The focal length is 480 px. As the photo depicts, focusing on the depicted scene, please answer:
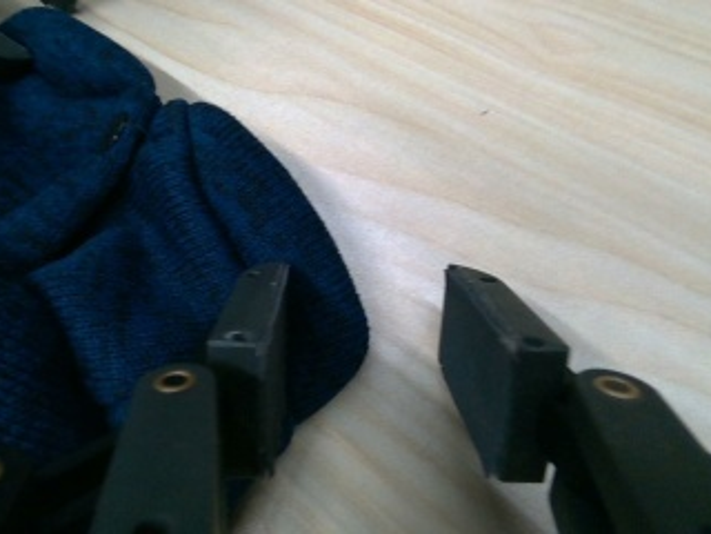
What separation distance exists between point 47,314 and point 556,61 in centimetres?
14.7

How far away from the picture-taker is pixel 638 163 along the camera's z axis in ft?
0.428

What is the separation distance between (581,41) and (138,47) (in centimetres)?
14.3

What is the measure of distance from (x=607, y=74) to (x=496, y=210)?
5.5 centimetres

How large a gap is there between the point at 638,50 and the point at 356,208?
9.4 centimetres

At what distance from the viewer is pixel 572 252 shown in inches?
4.81

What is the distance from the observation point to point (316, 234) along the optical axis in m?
0.100

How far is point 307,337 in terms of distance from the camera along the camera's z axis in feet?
0.309

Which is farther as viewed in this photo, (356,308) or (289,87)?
(289,87)

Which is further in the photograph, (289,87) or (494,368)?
(289,87)

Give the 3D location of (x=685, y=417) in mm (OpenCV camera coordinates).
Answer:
(69, 31, 106)

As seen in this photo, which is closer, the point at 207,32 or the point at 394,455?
the point at 394,455

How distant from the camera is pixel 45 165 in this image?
0.109 m

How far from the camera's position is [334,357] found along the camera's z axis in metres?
0.096

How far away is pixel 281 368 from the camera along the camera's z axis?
0.269ft

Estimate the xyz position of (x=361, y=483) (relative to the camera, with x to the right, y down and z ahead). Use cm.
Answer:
(0.1, 4.7, 10.5)

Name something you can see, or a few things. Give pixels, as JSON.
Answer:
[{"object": "knit", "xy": [67, 256]}]

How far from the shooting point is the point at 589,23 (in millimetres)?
150
